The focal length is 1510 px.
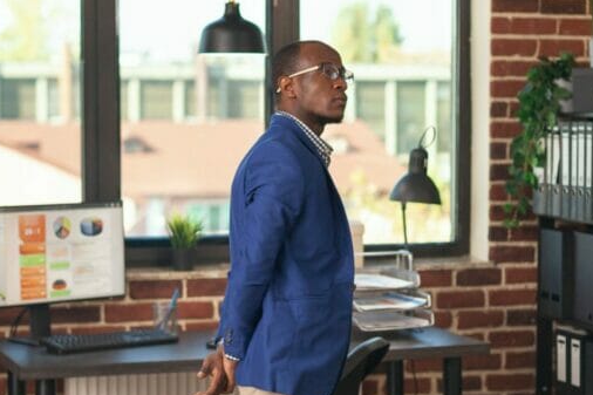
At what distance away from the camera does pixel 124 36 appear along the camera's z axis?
5.60 meters

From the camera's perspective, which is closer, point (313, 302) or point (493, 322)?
point (313, 302)

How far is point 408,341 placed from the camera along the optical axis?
5010 mm

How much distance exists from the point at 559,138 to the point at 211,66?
4.34ft

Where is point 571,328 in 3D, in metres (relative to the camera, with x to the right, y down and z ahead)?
(1.03, 0.49, 5.64)

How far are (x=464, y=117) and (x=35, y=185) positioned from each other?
1685 millimetres

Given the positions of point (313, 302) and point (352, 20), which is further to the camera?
point (352, 20)

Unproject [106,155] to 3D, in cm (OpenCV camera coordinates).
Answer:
(-70, -15, 558)

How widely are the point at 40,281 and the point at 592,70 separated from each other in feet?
6.62

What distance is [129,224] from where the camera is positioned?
18.5 ft

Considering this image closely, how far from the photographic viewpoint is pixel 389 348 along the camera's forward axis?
484cm

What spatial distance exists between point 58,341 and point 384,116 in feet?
5.59

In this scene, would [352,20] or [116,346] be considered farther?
[352,20]

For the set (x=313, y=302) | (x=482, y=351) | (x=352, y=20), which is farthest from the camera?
(x=352, y=20)

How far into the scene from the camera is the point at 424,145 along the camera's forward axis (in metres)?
5.94

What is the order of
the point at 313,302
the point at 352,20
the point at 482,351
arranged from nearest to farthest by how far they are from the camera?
the point at 313,302 → the point at 482,351 → the point at 352,20

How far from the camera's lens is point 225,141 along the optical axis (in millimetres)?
5722

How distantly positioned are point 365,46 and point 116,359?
177cm

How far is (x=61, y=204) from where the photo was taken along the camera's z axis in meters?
5.10

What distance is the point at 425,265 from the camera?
5781 millimetres

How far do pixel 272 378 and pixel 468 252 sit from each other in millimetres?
2116

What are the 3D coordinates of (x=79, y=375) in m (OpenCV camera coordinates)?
(-0.66, 0.54, 4.60)

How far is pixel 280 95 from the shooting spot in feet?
13.7
